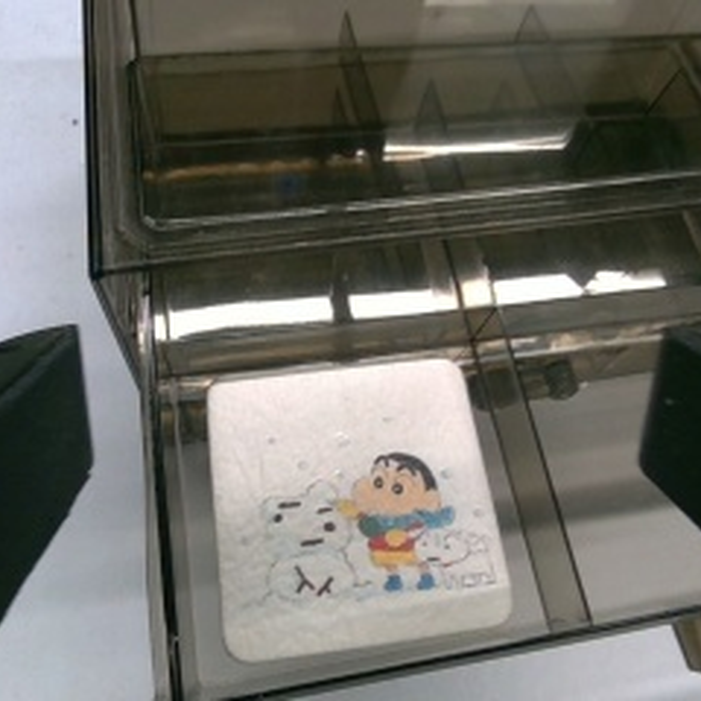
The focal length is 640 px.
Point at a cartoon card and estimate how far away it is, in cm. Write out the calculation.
Position in the image: (360, 553)
Opposite edges: (340, 369), (370, 644)
Size in pixels = sqrt((370 - 340)^2 + (644 - 369)^2) = 277 px
Actual size ≈ 5.6 cm
Depth = focal length * actual size / size in pixels = 640 * 5.6 / 277 = 12.9 cm
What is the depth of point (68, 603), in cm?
18.5
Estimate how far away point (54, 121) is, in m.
0.264
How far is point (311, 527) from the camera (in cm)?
12.7
